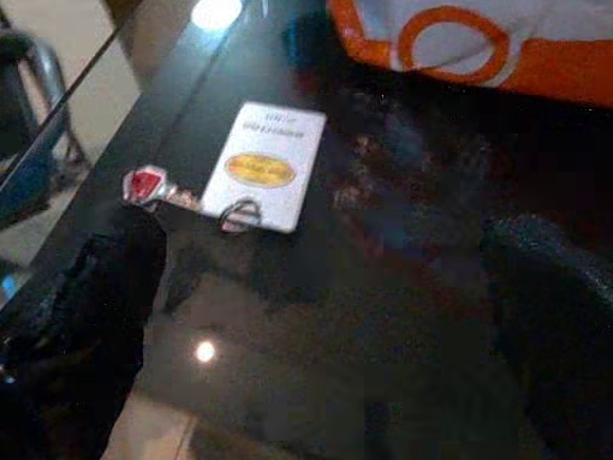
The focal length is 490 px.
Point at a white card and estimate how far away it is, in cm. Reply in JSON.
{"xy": [265, 166], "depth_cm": 25.8}
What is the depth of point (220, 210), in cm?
24.4
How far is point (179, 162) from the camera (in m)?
0.27
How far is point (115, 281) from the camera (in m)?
0.08
